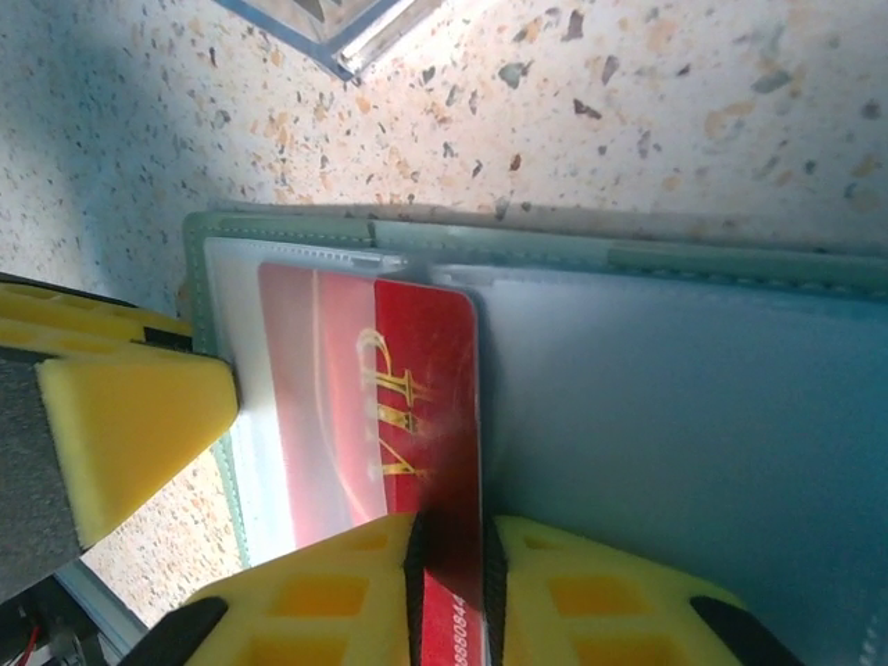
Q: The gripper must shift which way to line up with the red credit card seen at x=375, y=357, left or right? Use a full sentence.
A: From the hand's current position, the red credit card seen at x=375, y=357 is to the left.
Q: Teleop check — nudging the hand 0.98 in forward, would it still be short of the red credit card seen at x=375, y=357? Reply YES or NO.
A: NO.
